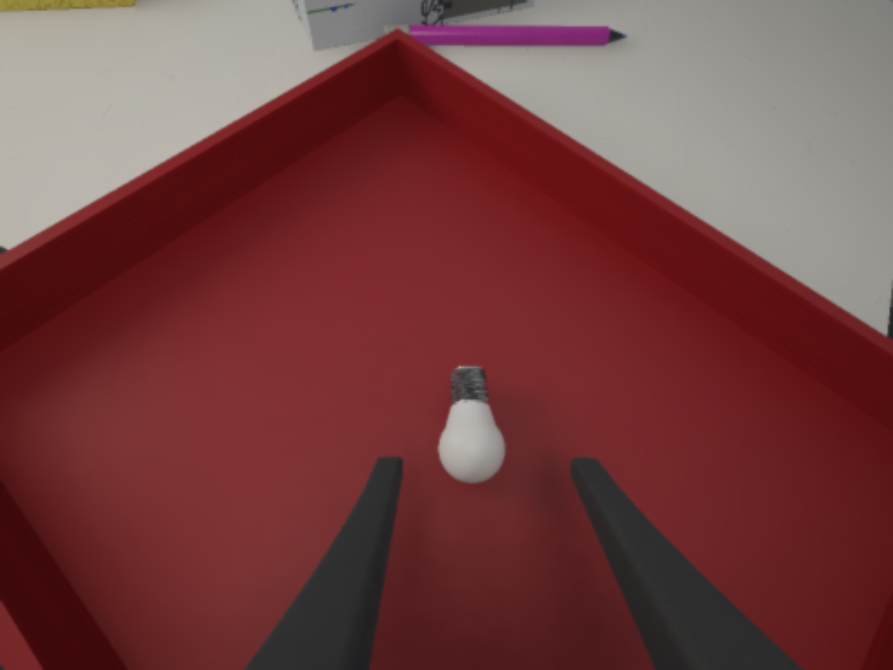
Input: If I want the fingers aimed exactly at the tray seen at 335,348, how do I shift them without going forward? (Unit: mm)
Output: 56 mm to the left and 13 mm up in the gripper's frame.
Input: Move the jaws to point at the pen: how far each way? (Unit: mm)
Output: Move 25 mm to the right and 172 mm up to align with the pen.
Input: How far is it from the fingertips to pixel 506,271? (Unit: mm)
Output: roughly 111 mm
